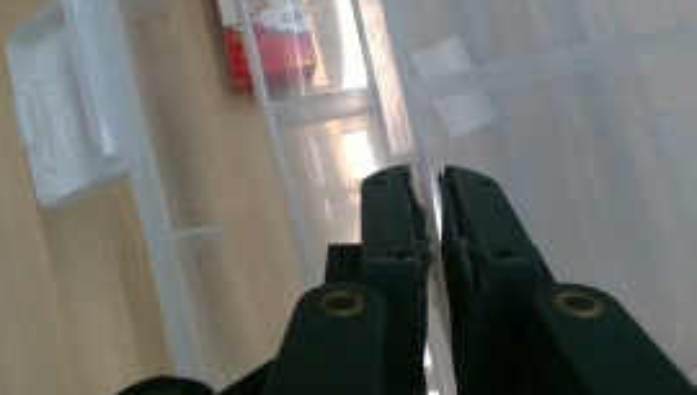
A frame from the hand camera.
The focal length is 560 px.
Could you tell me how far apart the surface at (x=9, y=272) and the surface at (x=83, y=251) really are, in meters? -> 0.031 m
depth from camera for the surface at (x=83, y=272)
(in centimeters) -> 25.8 cm
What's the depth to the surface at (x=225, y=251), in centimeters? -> 27.1 cm
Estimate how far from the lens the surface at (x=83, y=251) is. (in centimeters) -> 25.9 cm
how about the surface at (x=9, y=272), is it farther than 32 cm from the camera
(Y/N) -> N
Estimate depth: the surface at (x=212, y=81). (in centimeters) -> 28.0 cm
